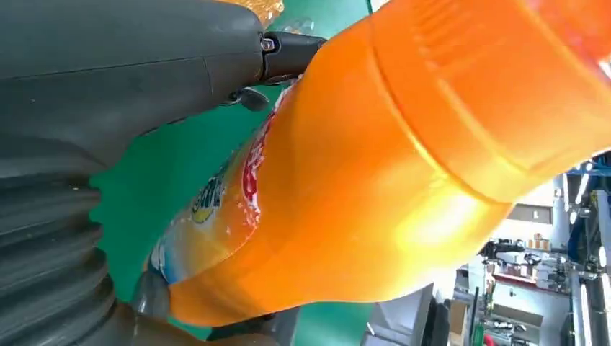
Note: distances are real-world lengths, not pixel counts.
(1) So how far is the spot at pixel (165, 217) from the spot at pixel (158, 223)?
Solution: About 0.9 cm apart.
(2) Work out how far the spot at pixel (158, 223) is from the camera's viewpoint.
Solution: Roughly 31.2 cm.
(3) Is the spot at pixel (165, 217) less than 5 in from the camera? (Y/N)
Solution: N
